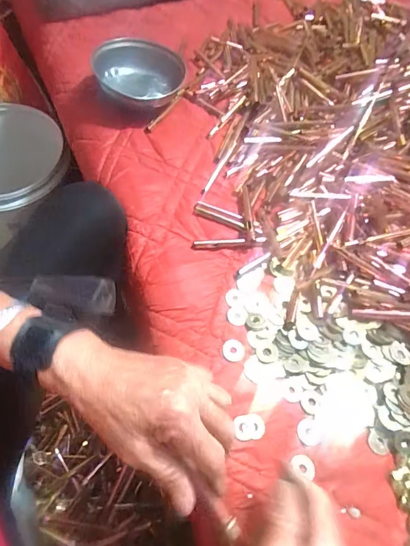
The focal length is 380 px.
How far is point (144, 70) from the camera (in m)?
0.556
